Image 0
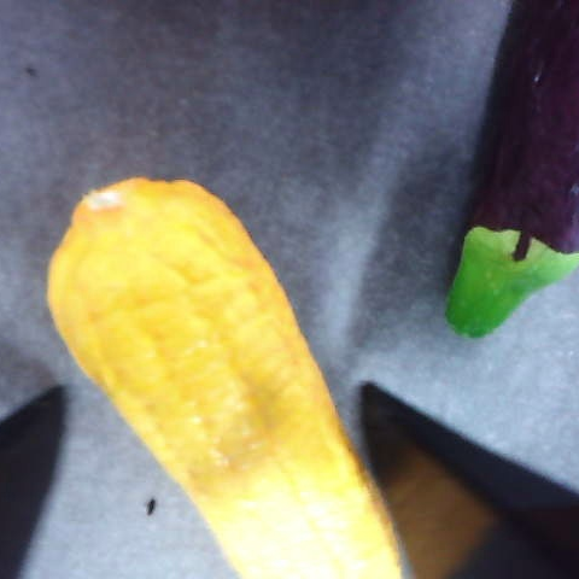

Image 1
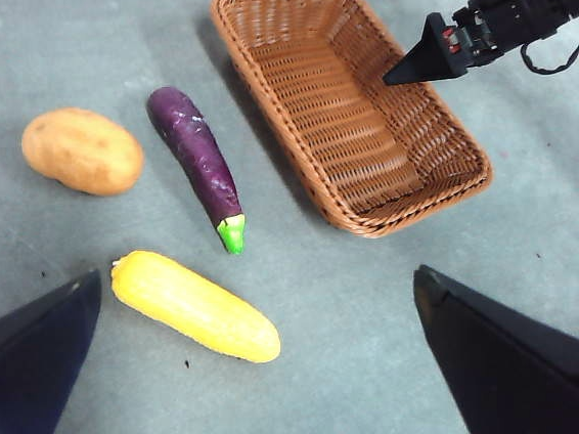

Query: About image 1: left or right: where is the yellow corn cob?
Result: Left
